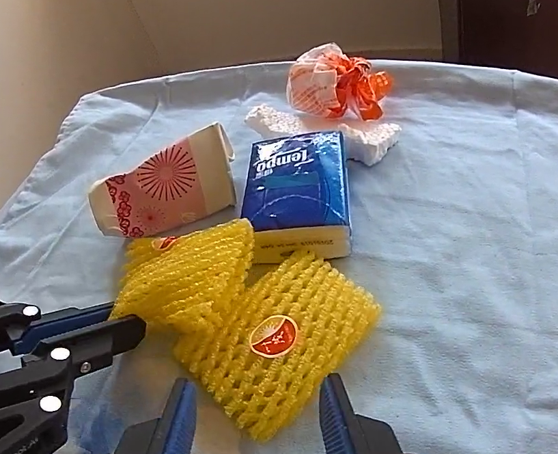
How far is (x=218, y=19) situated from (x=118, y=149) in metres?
1.07

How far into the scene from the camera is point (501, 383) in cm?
14.4

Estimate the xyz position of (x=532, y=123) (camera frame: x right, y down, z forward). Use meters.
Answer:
(0.168, -0.073, 0.238)

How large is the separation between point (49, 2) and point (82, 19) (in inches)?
5.12

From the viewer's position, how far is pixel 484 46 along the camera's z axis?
0.44m

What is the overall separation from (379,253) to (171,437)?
14.2cm

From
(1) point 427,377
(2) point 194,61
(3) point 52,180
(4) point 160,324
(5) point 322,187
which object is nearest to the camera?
(1) point 427,377

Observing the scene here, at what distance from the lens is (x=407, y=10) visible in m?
1.08

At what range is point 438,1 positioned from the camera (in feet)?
3.36

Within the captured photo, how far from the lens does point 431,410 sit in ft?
0.47

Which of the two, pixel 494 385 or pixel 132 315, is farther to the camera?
pixel 132 315

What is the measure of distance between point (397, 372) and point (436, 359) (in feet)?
0.06

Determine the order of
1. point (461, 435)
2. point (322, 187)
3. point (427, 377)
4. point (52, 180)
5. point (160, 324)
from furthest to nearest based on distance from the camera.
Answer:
point (52, 180), point (322, 187), point (160, 324), point (427, 377), point (461, 435)

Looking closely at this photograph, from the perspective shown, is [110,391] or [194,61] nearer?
[110,391]

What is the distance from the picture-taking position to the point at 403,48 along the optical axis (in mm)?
1185

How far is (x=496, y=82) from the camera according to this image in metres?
0.26

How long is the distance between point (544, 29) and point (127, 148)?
482 millimetres

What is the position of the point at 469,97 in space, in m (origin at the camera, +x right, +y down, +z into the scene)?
(0.133, -0.093, 0.264)

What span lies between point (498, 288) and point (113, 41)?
1.29 m

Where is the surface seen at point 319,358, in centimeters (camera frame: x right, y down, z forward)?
(1.6, 5.1, 15.8)

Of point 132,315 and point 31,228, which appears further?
point 31,228

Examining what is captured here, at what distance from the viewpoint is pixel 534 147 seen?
226mm

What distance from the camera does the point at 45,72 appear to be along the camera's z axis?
91.9cm
